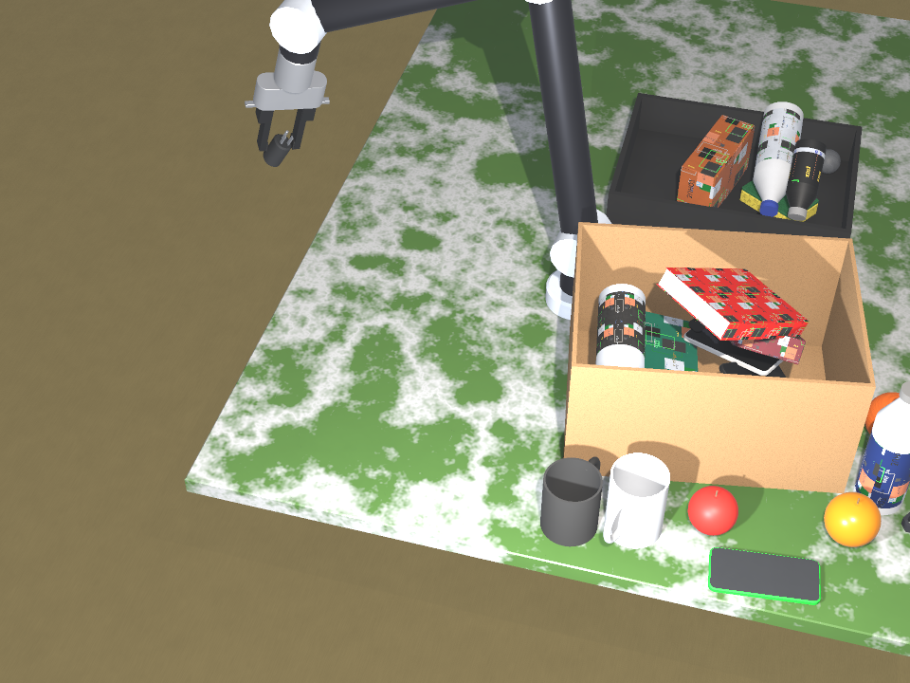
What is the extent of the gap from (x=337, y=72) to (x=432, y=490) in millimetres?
2054

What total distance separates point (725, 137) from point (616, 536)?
33.33 inches

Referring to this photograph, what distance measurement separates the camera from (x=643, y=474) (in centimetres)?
199.2

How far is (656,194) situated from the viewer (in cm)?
252.8

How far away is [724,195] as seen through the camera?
2.508 meters

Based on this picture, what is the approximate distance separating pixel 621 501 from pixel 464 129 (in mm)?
978

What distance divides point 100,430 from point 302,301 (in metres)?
0.820

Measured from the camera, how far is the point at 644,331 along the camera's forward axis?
82.67 inches

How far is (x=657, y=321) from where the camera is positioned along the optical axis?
2188 mm

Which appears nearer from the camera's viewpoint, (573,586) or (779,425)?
(779,425)

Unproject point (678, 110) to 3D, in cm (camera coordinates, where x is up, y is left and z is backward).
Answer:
(41.8, -40.4, -261.6)

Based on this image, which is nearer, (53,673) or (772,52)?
(53,673)

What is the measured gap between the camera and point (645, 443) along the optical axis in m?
2.020

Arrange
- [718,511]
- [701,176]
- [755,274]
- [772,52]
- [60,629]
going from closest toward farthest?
1. [718,511]
2. [755,274]
3. [701,176]
4. [60,629]
5. [772,52]

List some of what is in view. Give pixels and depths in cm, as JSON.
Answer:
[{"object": "bottle", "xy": [621, 326], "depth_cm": 207.7}, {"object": "book", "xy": [732, 304], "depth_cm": 197.9}]

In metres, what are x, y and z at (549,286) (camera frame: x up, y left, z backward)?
(0.087, -0.151, -2.311)

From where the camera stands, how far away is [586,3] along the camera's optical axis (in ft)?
9.767

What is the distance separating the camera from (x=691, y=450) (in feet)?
6.630
